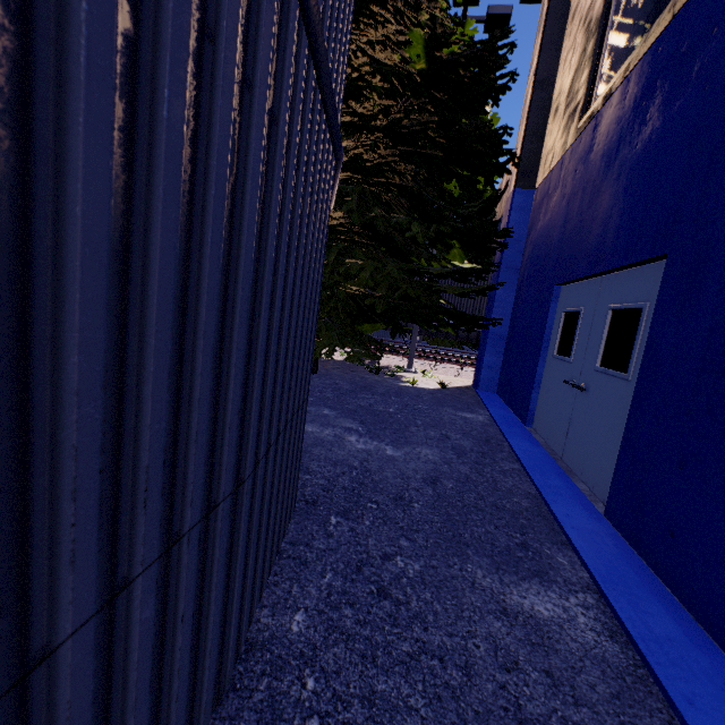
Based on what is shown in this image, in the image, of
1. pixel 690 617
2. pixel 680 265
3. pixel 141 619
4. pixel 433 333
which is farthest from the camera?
pixel 433 333

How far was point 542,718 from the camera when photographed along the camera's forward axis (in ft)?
5.36

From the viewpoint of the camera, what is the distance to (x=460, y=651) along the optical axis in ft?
6.27

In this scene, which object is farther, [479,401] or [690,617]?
[479,401]

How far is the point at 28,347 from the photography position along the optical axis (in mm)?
568

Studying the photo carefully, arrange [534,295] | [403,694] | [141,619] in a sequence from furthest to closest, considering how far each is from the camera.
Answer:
1. [534,295]
2. [403,694]
3. [141,619]

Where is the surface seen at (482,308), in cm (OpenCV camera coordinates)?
(532, -239, 1612)

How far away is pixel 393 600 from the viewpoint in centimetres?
219

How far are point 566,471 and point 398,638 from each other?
11.6ft

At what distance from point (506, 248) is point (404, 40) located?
4.78 m

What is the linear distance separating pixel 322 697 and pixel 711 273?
3.60m

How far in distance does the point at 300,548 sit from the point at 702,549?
2631 millimetres

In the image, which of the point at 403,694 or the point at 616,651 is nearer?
the point at 403,694

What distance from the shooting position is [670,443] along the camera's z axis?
2779mm

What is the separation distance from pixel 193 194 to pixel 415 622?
7.65ft

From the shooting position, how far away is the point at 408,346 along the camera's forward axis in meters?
17.1

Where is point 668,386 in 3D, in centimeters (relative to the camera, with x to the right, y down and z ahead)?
(245, 19, 290)

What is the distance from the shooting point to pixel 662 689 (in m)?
1.83

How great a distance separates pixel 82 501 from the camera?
2.32ft

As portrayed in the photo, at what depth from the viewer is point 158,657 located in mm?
1040

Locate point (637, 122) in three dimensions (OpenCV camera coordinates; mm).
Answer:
(3132, -2732, 4133)

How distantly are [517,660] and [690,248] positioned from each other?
323 centimetres

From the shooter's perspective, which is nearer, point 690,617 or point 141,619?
point 141,619
